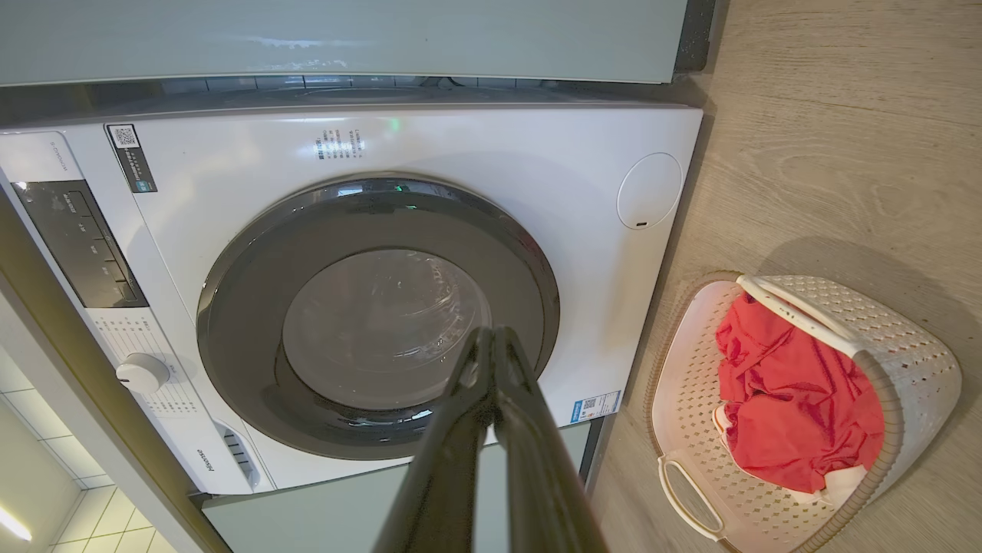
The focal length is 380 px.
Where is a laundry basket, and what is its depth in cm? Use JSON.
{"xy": [683, 389], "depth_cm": 50.8}
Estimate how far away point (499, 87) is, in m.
0.48
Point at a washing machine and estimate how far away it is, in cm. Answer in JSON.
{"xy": [288, 235], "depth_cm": 40.6}
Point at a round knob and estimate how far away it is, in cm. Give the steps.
Location: (141, 373)
Edges: (126, 357), (158, 389)
Apparent size = sqrt((158 - 126)^2 + (389 - 357)^2) = 45 px
Physical size: about 5.4 cm
Depth = focal length * physical size / apparent size = 380 * 5.4 / 45 = 45.6 cm
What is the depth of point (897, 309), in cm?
34.7
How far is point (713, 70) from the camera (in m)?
0.53
